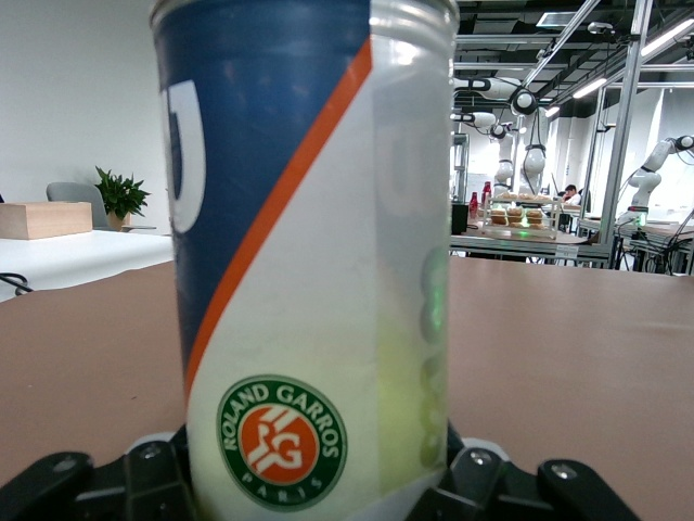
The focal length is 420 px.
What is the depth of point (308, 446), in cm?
9.0
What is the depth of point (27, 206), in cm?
110.8
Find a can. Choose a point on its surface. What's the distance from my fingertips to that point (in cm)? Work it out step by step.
Where the fingertips would meet: pixel (323, 424), depth: about 16.4 cm
Can: pixel (307, 107), depth: about 8.0 cm
Forward = object depth - fingertip depth = 8.0 - 16.4 = -8.4 cm
Right of the fingertips: about 0.2 cm
Down from the fingertips: about -9.2 cm
Total distance = sqrt(forward^2 + right^2 + down^2) = sqrt((-8.4)^2 + 0.2^2 + (-9.2)^2) = 12.5 cm
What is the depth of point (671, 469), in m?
0.278
